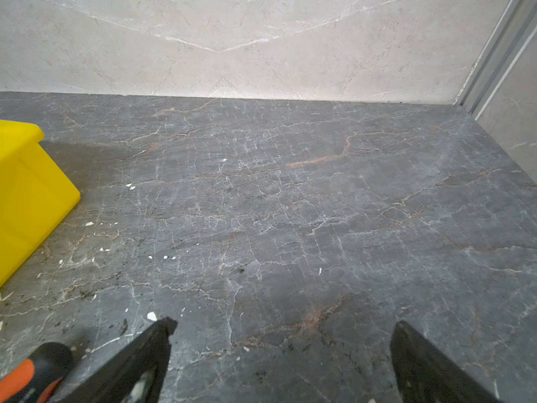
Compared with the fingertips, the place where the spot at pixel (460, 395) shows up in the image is lower.
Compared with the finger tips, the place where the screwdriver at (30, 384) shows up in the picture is lower.
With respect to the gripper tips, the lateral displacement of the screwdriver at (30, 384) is 5.6 in to the left.
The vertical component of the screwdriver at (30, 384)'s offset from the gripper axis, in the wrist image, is 2.3 in down.
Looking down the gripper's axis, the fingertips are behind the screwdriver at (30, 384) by 0.4 in.
